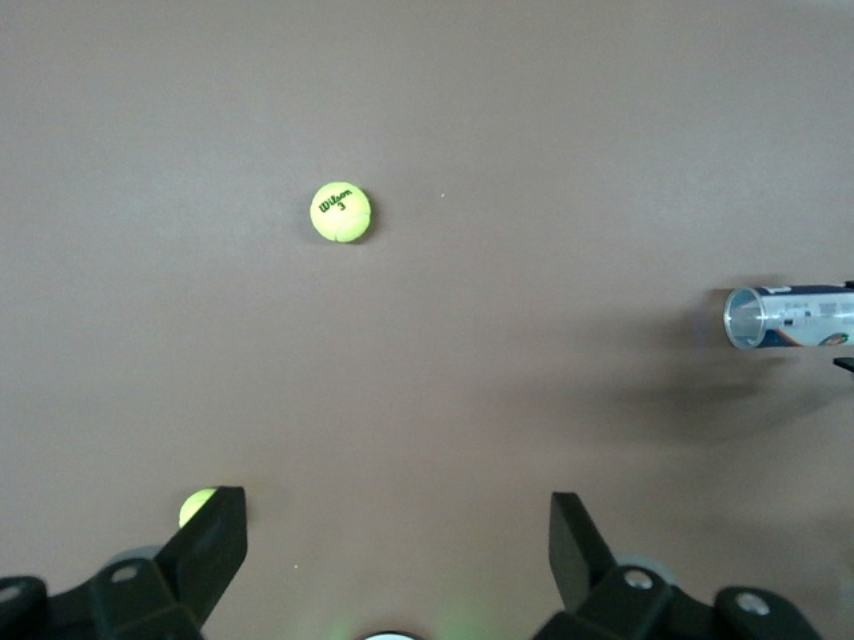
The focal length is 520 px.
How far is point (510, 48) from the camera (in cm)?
61.3
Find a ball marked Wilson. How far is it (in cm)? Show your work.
Pixel: (340, 212)
Edges: (310, 212), (371, 212)
Size in pixels = 371 - 310 = 61 px
Actual size ~ 6.9 cm
Distance = focal length * actual size / size in pixels = 520 * 6.9 / 61 = 58.8 cm
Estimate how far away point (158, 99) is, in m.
0.618
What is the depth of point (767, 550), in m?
0.703
